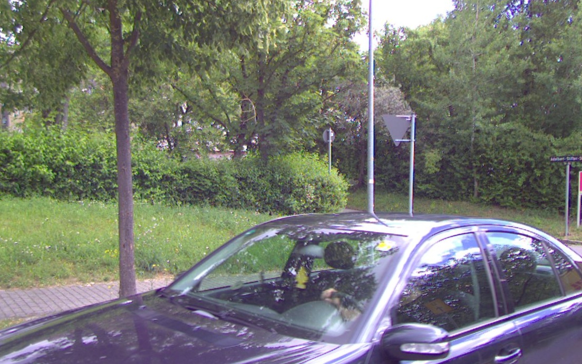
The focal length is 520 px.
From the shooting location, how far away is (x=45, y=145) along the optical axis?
10.2 m

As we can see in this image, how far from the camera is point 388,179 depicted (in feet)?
87.3

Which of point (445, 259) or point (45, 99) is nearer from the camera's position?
point (445, 259)

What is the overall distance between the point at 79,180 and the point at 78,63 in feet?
18.9

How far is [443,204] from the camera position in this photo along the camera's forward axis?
23.2 m

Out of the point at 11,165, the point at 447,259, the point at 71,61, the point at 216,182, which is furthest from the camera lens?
the point at 216,182

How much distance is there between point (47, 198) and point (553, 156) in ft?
56.8

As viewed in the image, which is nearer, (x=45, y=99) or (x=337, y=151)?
(x=45, y=99)

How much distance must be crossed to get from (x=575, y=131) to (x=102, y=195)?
18821 mm

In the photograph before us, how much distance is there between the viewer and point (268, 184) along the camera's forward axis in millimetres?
14355

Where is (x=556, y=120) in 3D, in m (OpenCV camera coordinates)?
(10.59, -2.36, 22.95)

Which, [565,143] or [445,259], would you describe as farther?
[565,143]

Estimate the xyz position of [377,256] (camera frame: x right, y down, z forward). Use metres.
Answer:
(0.61, 0.51, 3.84)

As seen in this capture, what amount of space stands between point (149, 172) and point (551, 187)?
54.8 ft

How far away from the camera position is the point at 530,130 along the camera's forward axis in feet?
70.9

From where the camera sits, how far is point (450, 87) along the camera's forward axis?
75.8 feet

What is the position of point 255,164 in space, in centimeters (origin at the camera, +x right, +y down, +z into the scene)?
(-100, -46, 1429)

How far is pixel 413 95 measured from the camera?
85.3 feet

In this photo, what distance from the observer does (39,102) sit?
4.91 metres

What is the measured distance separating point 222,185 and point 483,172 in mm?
13852

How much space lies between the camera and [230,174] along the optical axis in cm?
1329

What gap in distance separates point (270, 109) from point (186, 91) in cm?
249

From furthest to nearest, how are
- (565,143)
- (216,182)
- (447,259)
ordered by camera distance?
(565,143), (216,182), (447,259)
